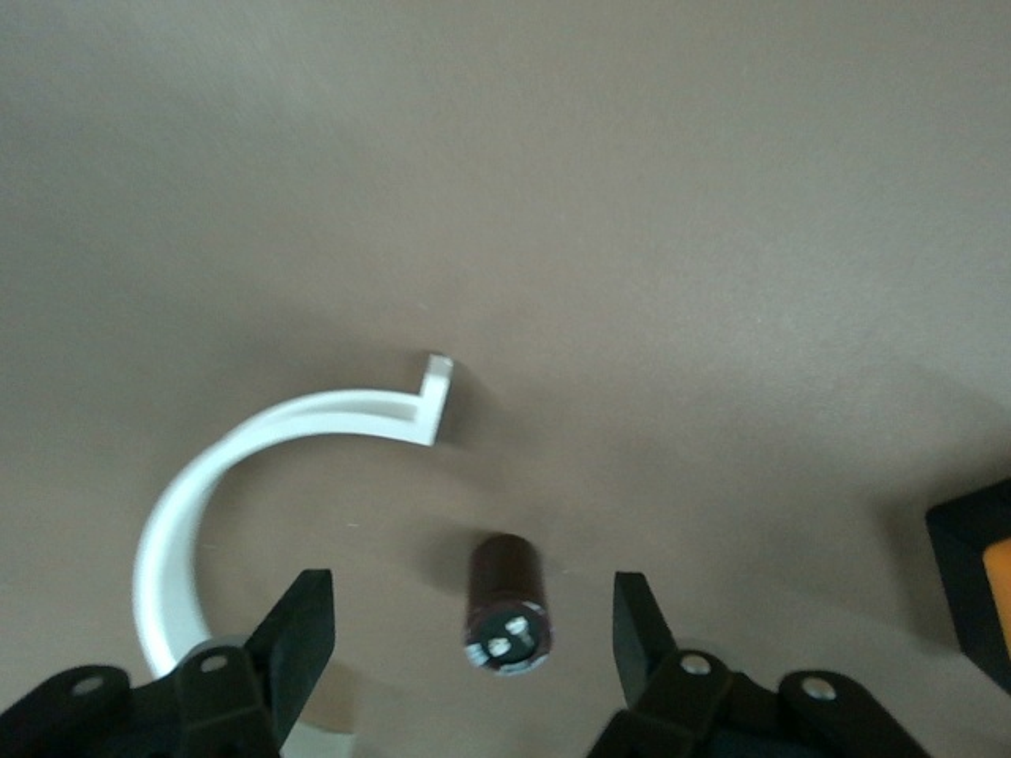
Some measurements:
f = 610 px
Operator: Horizontally speaking, does the white curved strip need to move left or right to be in the middle of the image?
Robot: Right.
Operator: The white curved strip doesn't move. Which way, right or left, does the capacitor need to travel in the image to reach it?
Robot: Left.
Operator: To put the capacitor at the white curved strip, which way in the frame must it move? Answer with up or down.
Robot: Up.
Operator: Is the capacitor too wide to fit in the gripper, which opens to 40 mm?
Robot: No.
